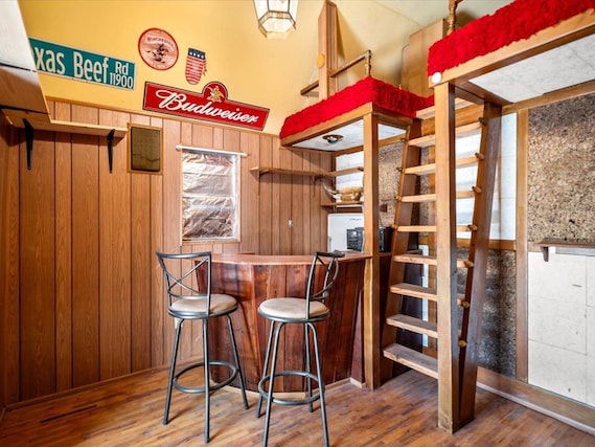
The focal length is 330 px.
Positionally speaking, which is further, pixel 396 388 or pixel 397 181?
pixel 397 181

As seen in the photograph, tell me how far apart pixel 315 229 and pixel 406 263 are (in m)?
1.31

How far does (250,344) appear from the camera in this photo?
2.36 meters

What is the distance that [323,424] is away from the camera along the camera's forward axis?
1.79 m

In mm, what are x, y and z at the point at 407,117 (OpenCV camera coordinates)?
(858, -825, 2620)

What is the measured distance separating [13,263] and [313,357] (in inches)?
84.0

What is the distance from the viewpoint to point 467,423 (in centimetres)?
205

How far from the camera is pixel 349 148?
143 inches

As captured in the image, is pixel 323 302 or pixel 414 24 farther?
pixel 414 24

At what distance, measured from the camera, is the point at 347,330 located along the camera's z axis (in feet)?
8.26

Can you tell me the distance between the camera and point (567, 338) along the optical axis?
2099mm

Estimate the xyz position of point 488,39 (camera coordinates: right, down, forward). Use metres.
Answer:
(0.97, -0.93, 1.70)

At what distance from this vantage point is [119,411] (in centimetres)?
217

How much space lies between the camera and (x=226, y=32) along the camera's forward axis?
8.91 ft

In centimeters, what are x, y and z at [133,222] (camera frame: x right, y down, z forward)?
(-131, -1, 265)

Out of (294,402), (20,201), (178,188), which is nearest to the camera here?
(294,402)

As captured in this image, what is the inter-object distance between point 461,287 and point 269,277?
1.51 m

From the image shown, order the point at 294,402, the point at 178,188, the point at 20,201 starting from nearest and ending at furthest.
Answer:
1. the point at 294,402
2. the point at 20,201
3. the point at 178,188

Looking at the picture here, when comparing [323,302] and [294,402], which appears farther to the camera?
[323,302]

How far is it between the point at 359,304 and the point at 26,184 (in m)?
2.49

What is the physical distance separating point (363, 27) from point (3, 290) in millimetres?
3554

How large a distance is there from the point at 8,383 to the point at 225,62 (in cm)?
284

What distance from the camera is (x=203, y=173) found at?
3.04 m
